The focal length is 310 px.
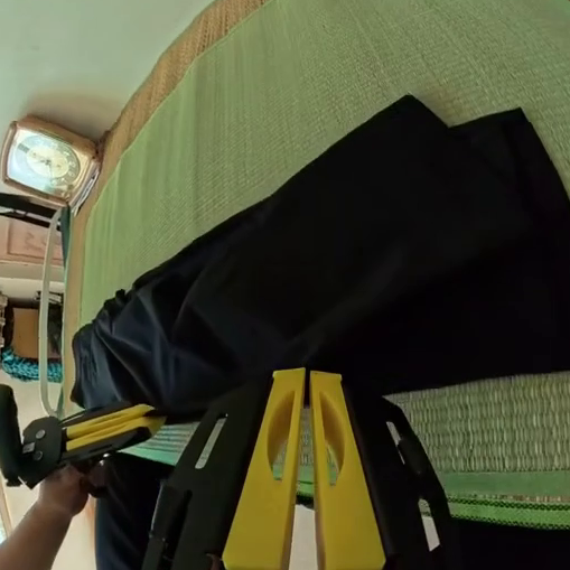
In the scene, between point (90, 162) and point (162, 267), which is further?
point (90, 162)

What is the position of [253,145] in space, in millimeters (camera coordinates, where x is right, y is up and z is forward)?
(-35, 154, 339)

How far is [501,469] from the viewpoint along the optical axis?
0.12 meters

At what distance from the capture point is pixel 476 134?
0.573 feet

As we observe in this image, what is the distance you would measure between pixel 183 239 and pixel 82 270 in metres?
0.69

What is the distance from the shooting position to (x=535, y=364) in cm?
12.4

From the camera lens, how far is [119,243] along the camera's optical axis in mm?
617

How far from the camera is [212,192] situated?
1.235ft

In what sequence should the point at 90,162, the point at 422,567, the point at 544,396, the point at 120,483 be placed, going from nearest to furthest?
1. the point at 422,567
2. the point at 544,396
3. the point at 120,483
4. the point at 90,162

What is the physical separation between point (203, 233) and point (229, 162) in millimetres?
87

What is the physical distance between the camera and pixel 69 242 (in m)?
1.16

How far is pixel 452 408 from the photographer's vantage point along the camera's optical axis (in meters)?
0.15

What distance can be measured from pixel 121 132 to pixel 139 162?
0.34 meters

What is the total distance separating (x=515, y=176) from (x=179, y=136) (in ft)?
1.60

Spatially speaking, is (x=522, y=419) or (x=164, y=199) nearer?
(x=522, y=419)

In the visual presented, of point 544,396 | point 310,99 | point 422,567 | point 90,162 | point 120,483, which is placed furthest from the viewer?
point 90,162

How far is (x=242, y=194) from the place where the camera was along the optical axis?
1.087ft

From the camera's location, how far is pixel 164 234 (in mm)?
452

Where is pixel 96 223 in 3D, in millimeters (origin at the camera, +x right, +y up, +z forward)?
(-523, 203, 821)

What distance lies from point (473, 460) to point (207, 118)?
0.50 metres

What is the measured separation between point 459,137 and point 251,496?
22.4cm

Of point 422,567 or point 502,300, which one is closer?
point 422,567

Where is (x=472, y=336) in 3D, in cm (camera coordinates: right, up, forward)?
(9.9, -2.2, 14.8)
